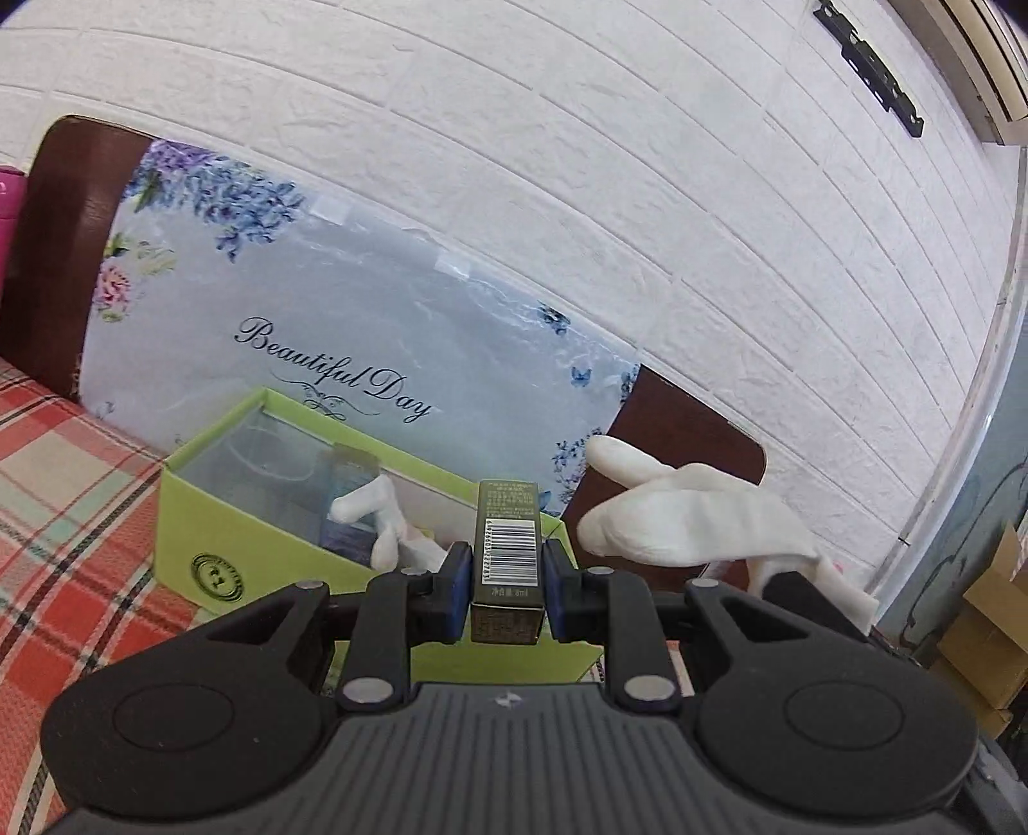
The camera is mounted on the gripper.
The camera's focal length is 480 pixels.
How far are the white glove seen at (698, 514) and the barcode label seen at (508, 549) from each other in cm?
6 cm
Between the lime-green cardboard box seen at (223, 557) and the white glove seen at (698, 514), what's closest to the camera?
the white glove
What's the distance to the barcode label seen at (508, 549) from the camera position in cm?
14 cm
